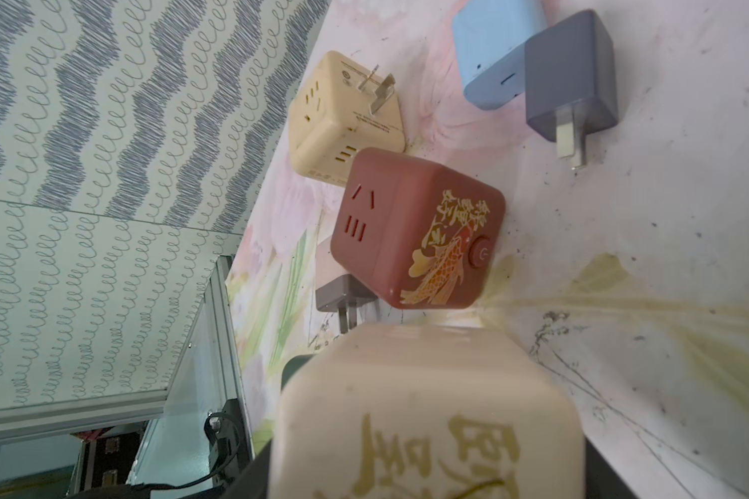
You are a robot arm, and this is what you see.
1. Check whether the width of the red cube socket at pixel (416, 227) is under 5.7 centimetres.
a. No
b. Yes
a
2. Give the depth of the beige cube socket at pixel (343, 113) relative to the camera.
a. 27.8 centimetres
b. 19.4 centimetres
b
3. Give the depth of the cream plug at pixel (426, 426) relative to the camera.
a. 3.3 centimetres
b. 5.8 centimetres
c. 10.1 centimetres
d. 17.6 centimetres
b
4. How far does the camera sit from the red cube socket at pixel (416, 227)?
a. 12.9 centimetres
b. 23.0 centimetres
a
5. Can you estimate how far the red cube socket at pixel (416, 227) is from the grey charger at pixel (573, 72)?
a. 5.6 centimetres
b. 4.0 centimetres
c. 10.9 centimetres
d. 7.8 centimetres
d
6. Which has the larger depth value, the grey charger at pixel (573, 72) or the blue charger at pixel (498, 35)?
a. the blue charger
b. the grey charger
a
